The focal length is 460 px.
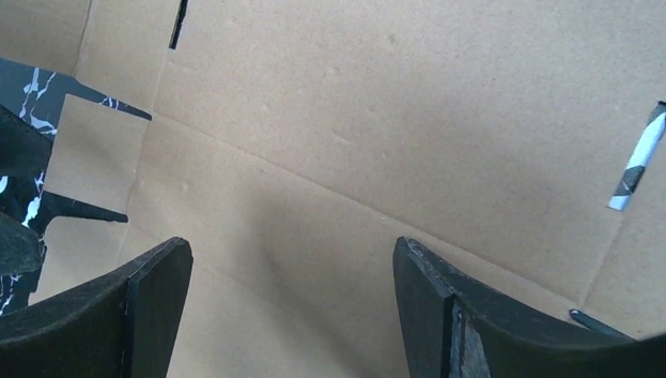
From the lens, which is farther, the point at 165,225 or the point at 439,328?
the point at 165,225

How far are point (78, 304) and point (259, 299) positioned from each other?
0.097 metres

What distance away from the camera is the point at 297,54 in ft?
0.565

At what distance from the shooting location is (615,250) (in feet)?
0.425

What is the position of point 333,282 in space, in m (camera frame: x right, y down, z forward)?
(0.000, 0.033, 0.166)

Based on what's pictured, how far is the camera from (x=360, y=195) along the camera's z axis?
161 millimetres

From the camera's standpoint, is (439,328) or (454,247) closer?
(439,328)

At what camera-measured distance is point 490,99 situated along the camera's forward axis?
5.65 inches

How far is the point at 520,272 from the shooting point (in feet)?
0.459

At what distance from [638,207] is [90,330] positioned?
0.136 meters

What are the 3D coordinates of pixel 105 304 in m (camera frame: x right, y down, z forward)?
(-0.044, 0.022, 0.088)

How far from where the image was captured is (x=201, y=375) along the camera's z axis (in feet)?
0.630

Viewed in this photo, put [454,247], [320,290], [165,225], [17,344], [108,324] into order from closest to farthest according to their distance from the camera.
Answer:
[17,344], [108,324], [454,247], [320,290], [165,225]

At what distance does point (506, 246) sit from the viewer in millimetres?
141

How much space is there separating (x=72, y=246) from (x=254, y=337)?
116 mm

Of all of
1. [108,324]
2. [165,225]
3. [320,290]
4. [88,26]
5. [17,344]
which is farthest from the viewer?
[88,26]

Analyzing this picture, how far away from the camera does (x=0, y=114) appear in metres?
0.190

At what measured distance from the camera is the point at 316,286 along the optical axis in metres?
0.169

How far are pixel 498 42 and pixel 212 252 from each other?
0.131 meters

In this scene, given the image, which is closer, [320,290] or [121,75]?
[320,290]

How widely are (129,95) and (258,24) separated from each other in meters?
0.074

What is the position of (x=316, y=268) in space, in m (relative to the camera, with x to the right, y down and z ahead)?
(-0.006, 0.029, 0.169)

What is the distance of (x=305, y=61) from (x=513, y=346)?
0.131m
